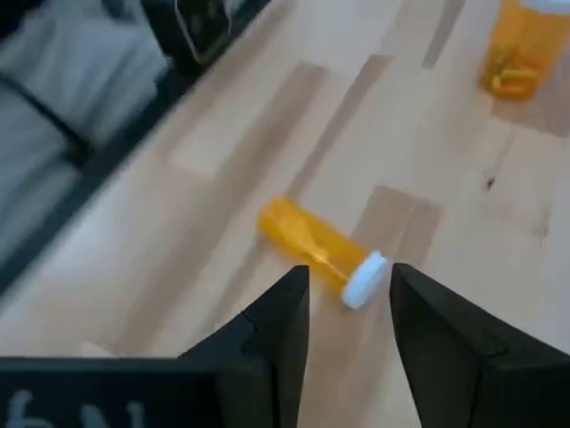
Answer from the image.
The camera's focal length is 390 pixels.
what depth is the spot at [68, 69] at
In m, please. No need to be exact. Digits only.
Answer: 0.56
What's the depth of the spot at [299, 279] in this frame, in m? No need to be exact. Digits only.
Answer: 0.09
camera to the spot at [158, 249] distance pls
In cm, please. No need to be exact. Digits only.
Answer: 21
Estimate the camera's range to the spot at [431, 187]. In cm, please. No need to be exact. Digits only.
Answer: 21
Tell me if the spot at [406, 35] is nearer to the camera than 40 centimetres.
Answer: yes
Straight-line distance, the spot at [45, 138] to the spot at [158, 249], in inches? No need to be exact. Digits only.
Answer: 17
